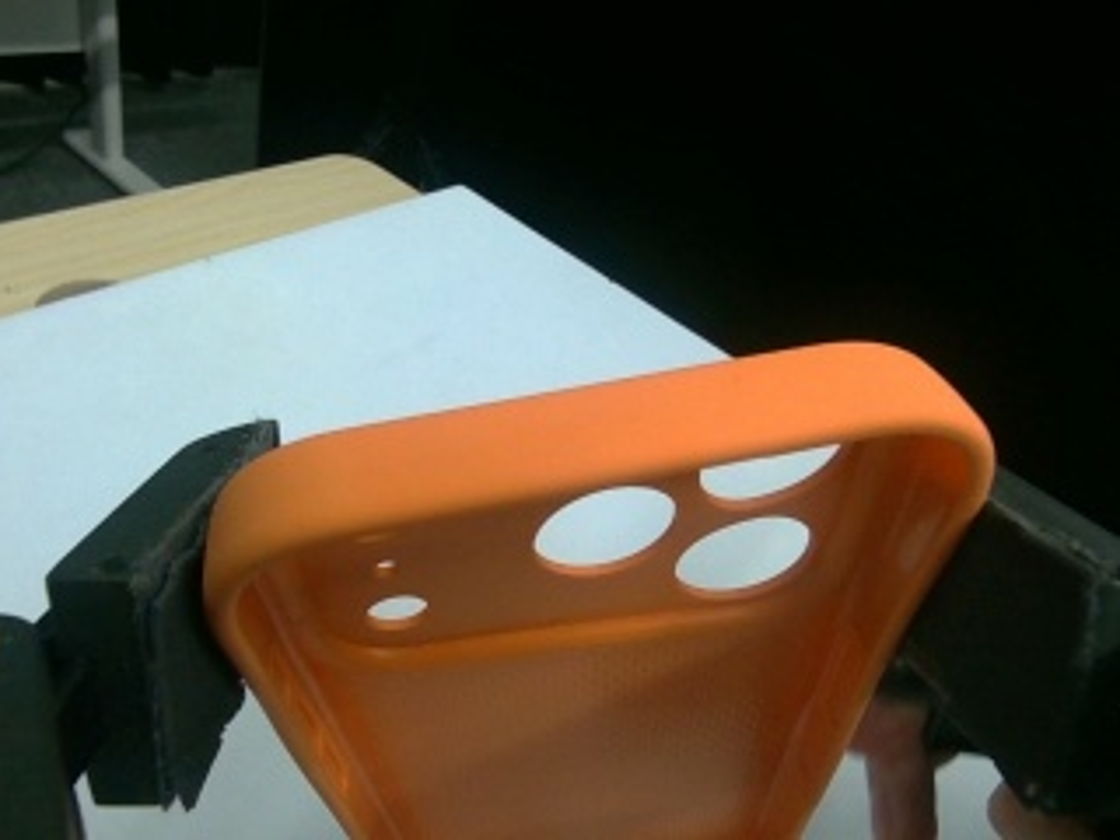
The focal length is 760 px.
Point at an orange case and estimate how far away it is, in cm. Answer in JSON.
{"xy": [600, 698], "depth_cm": 9.8}
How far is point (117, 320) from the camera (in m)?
0.326
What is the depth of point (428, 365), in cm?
36.0
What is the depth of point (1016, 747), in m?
0.073
